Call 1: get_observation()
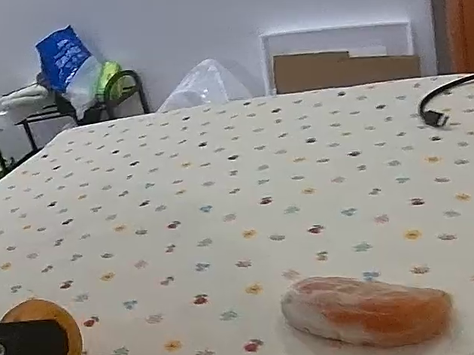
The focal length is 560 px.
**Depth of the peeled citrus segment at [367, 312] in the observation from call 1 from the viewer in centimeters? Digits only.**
21.0

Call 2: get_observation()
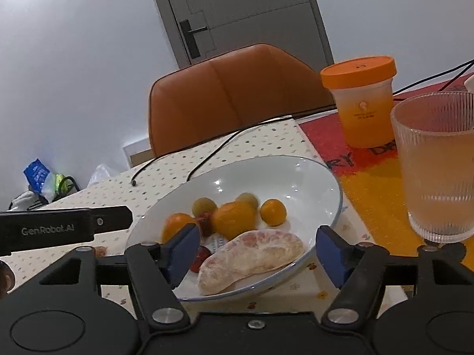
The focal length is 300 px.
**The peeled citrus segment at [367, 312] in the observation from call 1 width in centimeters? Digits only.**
2.6

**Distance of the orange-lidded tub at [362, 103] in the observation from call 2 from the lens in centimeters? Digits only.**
35.2

